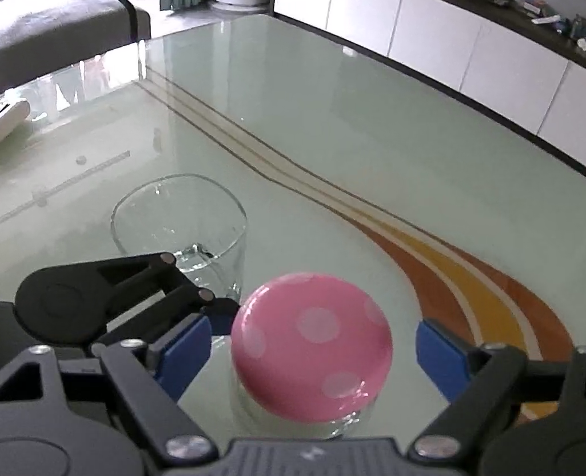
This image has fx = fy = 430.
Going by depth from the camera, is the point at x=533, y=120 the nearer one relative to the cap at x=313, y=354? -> no
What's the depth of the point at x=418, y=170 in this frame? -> 49.9cm
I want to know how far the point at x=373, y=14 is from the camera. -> 207.1cm
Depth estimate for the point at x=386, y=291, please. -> 36.3cm
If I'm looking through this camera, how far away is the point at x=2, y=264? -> 33.2cm
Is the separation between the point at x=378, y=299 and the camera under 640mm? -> yes
